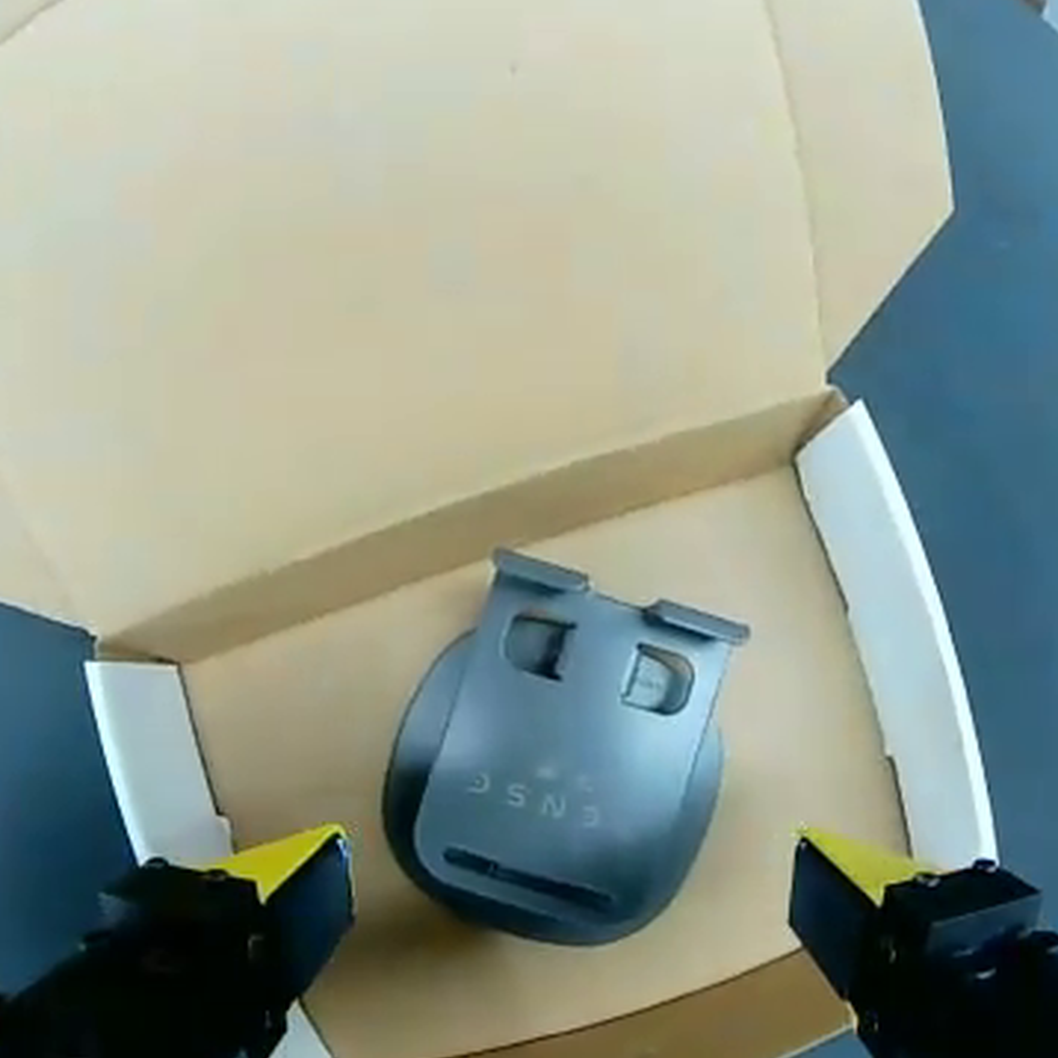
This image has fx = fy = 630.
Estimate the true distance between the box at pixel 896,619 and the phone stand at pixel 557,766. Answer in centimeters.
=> Around 8.6 cm.
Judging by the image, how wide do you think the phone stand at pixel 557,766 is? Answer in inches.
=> 3.2 in or so.
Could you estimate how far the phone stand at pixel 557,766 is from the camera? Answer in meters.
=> The camera is 0.134 m from the phone stand at pixel 557,766.
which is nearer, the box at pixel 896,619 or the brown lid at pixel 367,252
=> The brown lid sits closer.
